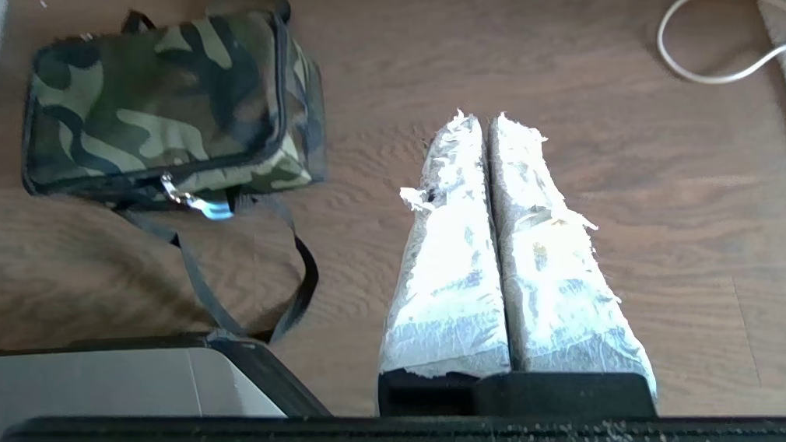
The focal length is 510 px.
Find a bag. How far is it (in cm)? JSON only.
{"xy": [174, 112], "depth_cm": 57.7}
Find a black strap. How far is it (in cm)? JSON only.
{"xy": [167, 234], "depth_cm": 63.3}
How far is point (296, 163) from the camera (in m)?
0.631
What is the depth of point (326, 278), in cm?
69.0
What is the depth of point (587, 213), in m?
0.681
